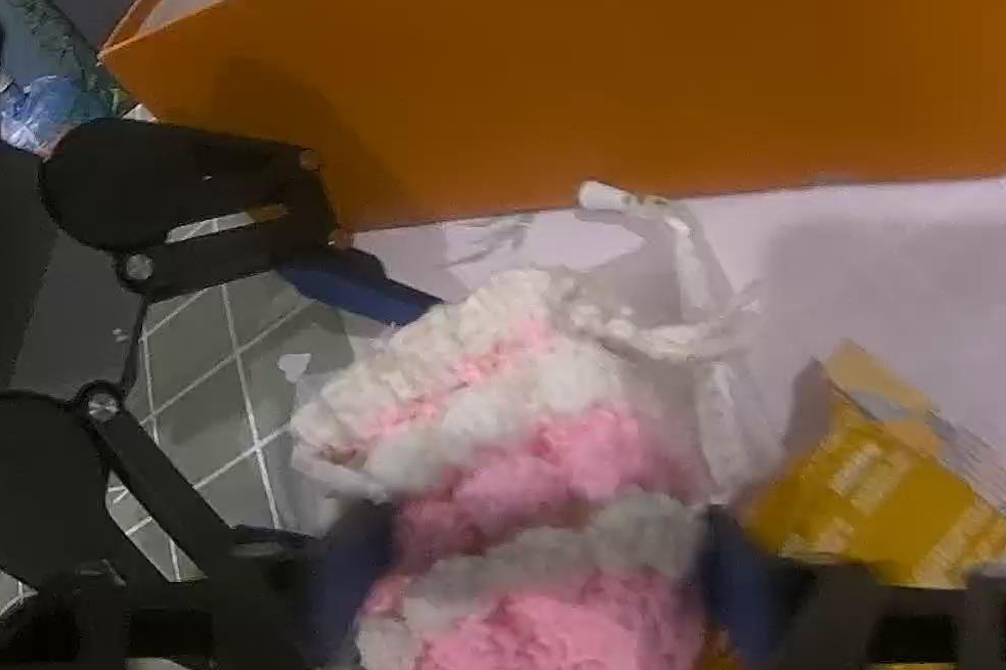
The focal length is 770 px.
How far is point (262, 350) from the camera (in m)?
0.290
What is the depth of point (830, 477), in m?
0.158
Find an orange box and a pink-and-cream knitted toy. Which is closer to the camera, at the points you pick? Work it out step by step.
Orange box: at (814, 15), depth ≈ 17.9 cm
Pink-and-cream knitted toy: at (524, 441), depth ≈ 13.4 cm
Comparison: 13.4 < 17.9
Closer: pink-and-cream knitted toy
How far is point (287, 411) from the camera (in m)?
0.270
